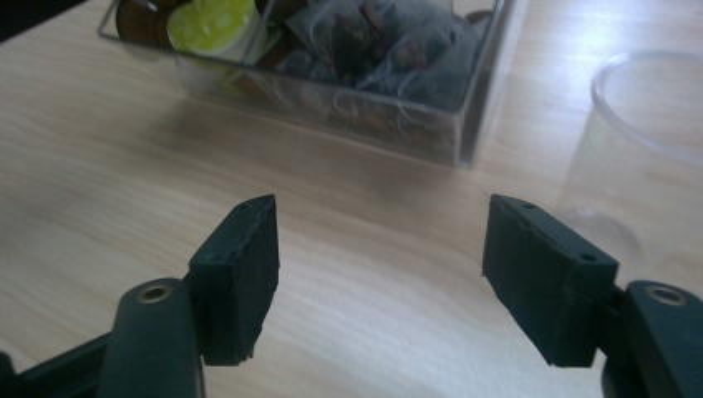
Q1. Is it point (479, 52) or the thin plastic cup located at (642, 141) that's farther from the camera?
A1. Point (479, 52).

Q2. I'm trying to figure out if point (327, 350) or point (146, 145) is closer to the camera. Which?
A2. Point (327, 350).

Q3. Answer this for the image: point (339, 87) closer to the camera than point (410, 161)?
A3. Yes.

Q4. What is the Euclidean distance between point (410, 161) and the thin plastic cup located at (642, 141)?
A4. 145 mm.

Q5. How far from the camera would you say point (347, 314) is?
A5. 186 mm.

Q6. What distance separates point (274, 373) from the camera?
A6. 171 mm.

